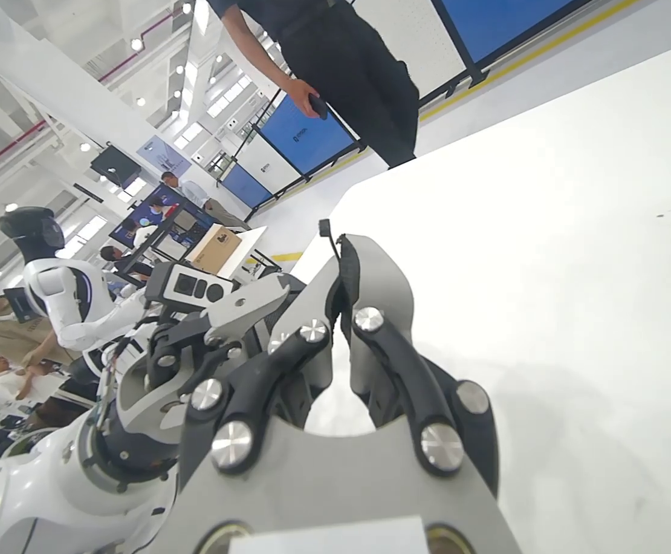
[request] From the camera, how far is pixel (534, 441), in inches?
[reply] 6.6in
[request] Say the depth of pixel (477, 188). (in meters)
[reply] 0.333m
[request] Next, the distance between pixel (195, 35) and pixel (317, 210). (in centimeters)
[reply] 416.1cm
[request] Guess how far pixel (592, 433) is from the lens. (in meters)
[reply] 0.149m
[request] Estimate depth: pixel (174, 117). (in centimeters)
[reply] 489.8cm
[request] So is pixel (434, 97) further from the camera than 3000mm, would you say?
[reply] no
